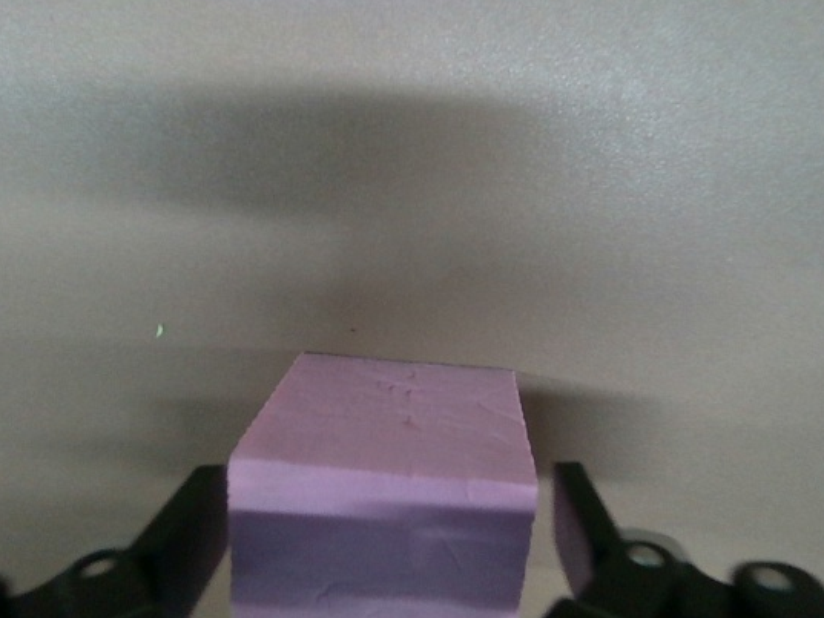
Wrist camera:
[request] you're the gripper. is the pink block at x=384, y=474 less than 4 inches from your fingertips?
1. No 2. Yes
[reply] 2
